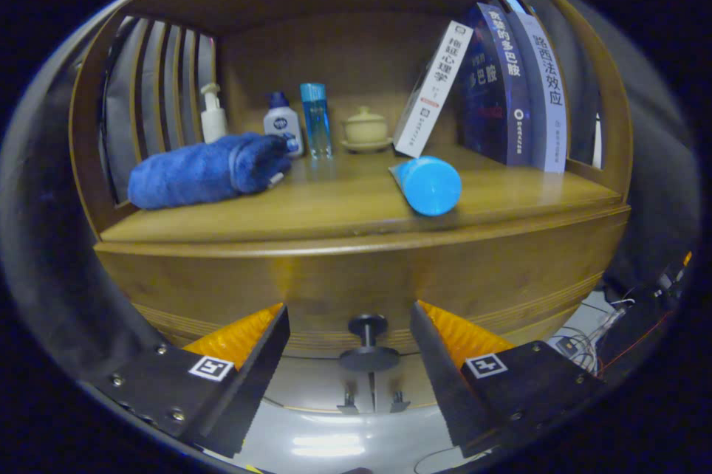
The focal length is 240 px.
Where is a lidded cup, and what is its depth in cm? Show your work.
Location: (365, 127)
Opposite edges: (343, 130), (388, 130)
Size in the image = 388 - 343 = 45 px
Actual size: about 6.8 cm
Depth = focal length * actual size / size in the image = 240 * 6.8 / 45 = 36.3 cm
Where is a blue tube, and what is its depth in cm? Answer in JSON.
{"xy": [428, 185], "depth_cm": 12.3}
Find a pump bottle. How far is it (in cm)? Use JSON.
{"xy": [213, 115], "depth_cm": 32.9}
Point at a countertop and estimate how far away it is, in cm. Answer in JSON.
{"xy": [348, 208], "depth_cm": 15.6}
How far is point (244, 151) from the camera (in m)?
0.197
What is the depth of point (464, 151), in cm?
32.8
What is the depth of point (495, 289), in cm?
14.4
